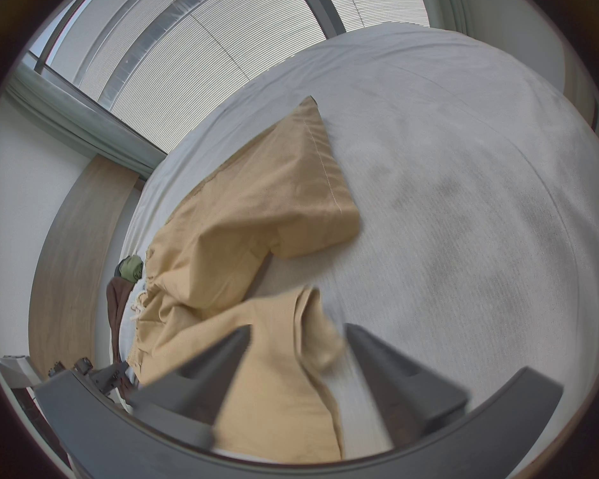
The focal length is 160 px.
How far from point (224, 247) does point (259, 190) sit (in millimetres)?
51

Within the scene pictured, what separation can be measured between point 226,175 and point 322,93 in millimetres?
228

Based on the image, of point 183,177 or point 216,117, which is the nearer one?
point 183,177

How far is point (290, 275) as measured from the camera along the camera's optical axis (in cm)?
14.3

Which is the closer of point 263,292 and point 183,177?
point 263,292

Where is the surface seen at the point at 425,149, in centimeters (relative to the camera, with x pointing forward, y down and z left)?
(11.6, -8.2, -11.5)

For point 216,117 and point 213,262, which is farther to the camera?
point 216,117

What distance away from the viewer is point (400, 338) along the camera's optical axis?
88 millimetres

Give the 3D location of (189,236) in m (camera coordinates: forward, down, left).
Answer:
(0.243, -0.005, 0.183)

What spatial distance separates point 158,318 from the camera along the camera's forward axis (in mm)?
210

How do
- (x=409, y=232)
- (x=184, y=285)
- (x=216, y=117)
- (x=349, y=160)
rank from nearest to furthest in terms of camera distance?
(x=409, y=232) → (x=184, y=285) → (x=349, y=160) → (x=216, y=117)

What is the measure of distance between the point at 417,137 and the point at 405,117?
4.1 cm

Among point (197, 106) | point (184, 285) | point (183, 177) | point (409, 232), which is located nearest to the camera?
point (409, 232)

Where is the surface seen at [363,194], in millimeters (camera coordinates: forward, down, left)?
(134, -38, -54)

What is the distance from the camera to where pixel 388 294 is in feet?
0.33

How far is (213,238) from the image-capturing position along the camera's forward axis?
11.3cm

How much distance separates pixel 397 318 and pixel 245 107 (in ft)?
1.92

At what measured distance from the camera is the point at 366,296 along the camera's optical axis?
10.9cm

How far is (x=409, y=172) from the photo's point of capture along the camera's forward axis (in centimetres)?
11.8

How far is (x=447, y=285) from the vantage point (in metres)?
0.08

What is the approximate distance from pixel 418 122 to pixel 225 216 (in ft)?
0.69

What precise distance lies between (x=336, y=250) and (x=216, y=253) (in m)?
0.10

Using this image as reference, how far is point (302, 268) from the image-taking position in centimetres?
13.9
